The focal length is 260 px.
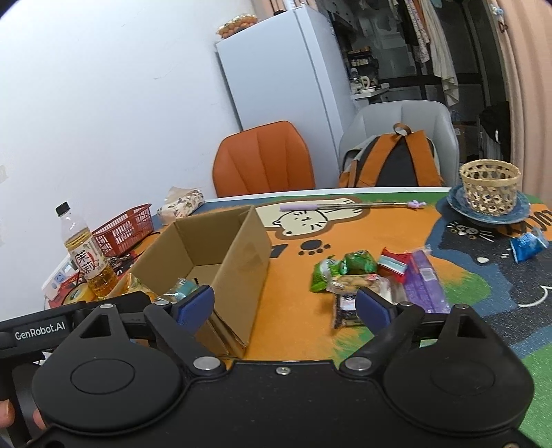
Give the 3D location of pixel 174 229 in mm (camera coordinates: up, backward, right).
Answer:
(-4, -420, -188)

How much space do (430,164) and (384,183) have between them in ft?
0.519

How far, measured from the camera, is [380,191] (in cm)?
54.6

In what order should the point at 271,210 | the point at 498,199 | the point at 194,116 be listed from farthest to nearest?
1. the point at 194,116
2. the point at 271,210
3. the point at 498,199

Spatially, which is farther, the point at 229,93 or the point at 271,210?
the point at 229,93

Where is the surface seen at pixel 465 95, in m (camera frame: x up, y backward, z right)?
(1.574, -2.204, 2.177)

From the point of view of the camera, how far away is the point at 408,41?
185.0cm

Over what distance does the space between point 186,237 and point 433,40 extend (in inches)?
101.47

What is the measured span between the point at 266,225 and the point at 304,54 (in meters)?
0.907

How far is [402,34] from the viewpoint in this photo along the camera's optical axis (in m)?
2.310

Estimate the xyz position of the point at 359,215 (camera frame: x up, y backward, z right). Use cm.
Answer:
(2.2, -47.8, 14.6)

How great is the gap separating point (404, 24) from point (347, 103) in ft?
5.143

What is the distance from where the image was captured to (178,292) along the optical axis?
31.9 centimetres

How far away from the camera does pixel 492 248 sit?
11.16 inches

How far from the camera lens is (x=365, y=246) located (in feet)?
1.285

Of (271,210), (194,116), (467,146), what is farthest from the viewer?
(467,146)

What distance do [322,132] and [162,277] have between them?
102.5 centimetres

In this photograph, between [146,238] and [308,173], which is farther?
[308,173]

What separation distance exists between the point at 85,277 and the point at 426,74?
3433 millimetres

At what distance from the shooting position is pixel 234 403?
0.044 metres

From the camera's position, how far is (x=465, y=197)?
0.372m

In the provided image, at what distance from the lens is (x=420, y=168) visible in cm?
68.2
